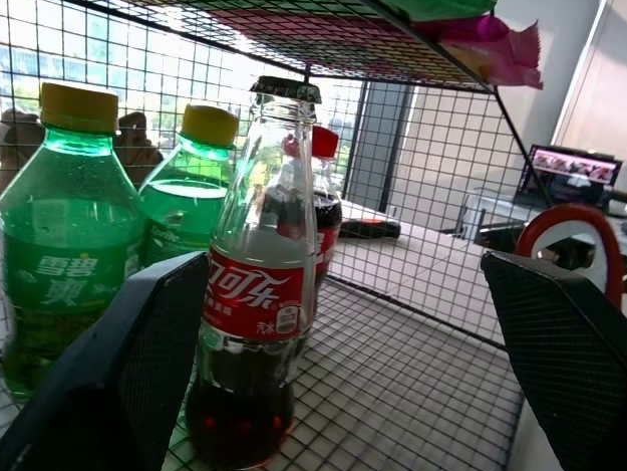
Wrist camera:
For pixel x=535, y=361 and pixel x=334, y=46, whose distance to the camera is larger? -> Pixel x=334, y=46
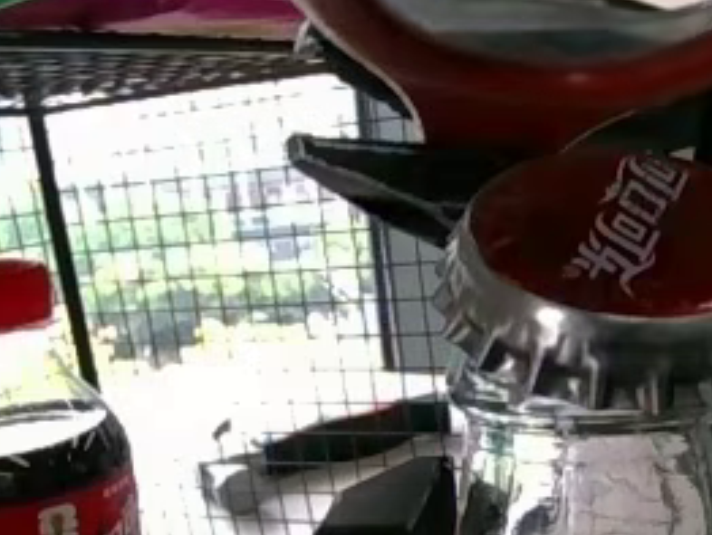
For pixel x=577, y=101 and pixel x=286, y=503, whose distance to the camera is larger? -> Pixel x=286, y=503
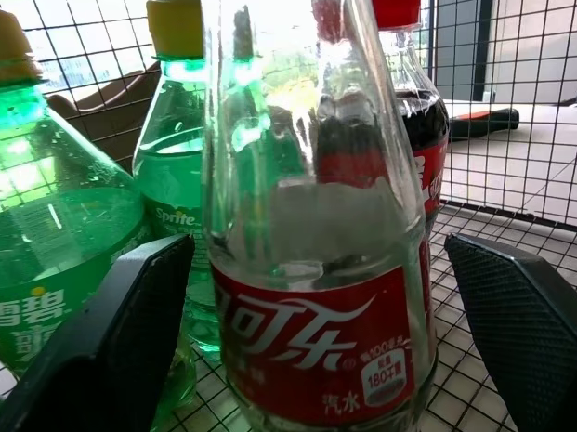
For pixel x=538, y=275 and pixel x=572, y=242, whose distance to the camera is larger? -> Pixel x=572, y=242
